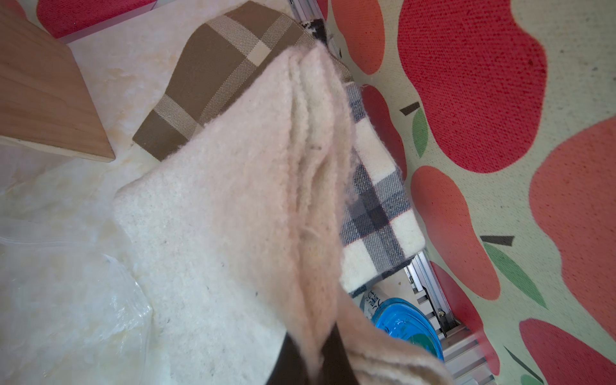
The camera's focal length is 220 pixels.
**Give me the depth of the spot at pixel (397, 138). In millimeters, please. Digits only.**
350

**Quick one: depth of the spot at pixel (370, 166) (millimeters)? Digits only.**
292

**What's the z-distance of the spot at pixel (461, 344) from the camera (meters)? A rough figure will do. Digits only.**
0.36

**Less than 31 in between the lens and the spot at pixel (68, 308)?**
yes

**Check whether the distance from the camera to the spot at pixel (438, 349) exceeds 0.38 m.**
no

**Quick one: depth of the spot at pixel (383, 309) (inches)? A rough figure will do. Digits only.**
11

